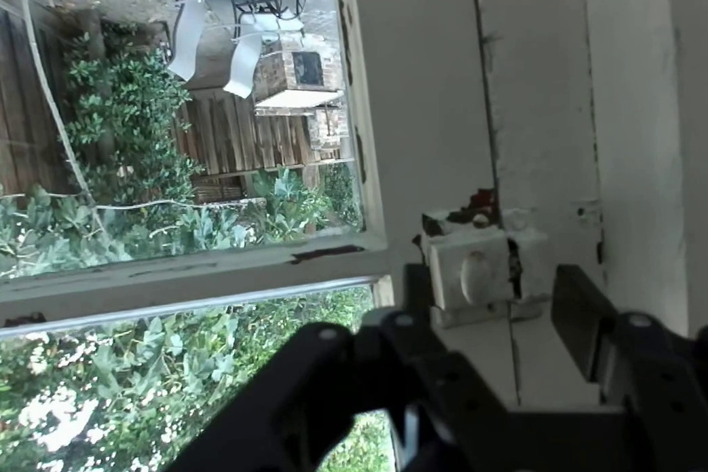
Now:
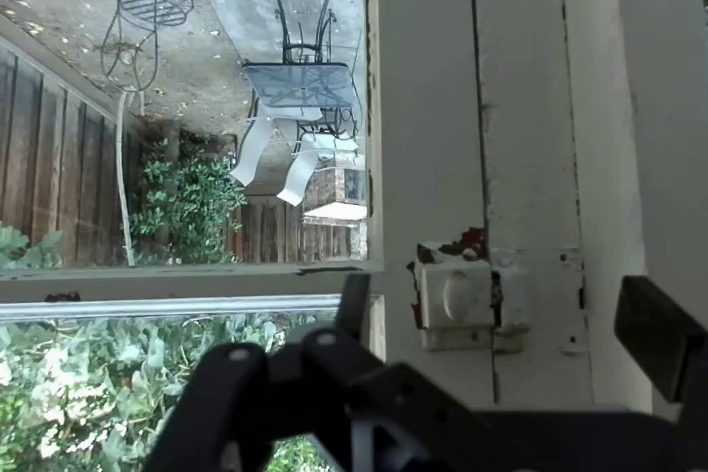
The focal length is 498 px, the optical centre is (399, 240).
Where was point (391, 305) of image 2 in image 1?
[399, 285]
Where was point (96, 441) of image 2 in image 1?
[86, 355]
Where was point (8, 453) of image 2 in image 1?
[0, 376]
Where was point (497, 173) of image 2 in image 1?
[505, 122]
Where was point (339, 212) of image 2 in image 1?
[293, 101]
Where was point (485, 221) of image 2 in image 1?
[494, 179]
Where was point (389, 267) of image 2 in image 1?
[393, 244]
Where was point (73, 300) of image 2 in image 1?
[38, 322]
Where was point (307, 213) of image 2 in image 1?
[258, 104]
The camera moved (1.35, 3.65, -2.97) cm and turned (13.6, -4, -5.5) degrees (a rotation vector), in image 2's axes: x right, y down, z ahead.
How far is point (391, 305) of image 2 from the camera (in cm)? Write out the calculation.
Same point in image 1: (399, 285)
Lens distortion: small
Corrected for the turn = (399, 285) rotated by (-13.6, 4, 5.5) degrees = (424, 411)
Parallax in y = 411 − 305 = 106 px
Pixels from centre = 411 − 240 = 171 px
Depth = (focal length × move down − pixels from centre × move ahead) ÷ parallax = (498 × 3.65 − 171 × (-2.97)) ÷ 106 = (1817.7 − (-507.87)) ÷ 106 = 2325.57 ÷ 106 = 21.9 cm
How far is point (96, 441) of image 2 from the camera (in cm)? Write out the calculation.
Same point in image 1: (86, 355)
Lens distortion: small
Corrected for the turn = (86, 355) rotated by (-13.6, 4, 5.5) degrees = (95, 450)
Parallax in y = 450 − 441 = 9 px, too small to triangulate
Depth by eye ≈ 292.2 cm
